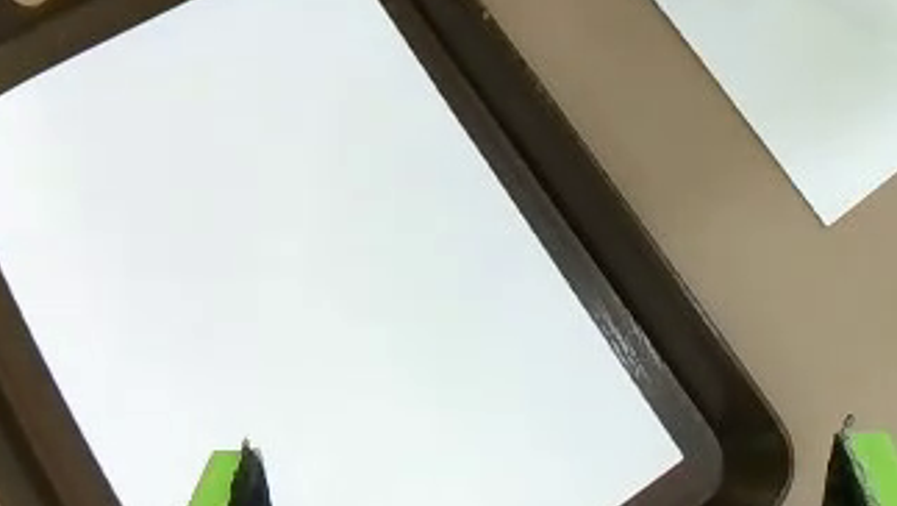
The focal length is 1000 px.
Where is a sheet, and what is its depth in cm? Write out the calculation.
Position in the image: (256, 240)
Edges: (90, 441), (496, 179)
Span in the image = sqrt((496 - 90)^2 + (441 - 179)^2) = 483 px
Real span ≈ 21.1 cm
Depth = focal length * real span / span in the image = 1000 * 21.1 / 483 = 43.7 cm
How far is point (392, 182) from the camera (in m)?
0.443
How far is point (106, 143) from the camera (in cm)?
42.3
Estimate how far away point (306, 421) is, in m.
0.398
